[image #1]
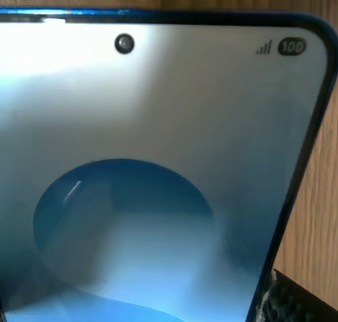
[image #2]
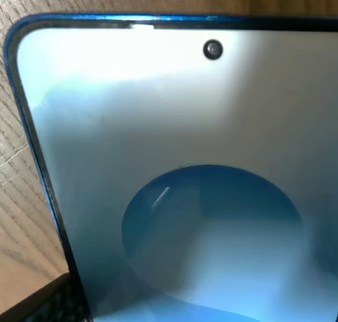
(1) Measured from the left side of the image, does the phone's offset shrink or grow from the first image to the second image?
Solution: Grow
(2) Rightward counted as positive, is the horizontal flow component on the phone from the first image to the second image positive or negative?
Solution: Positive
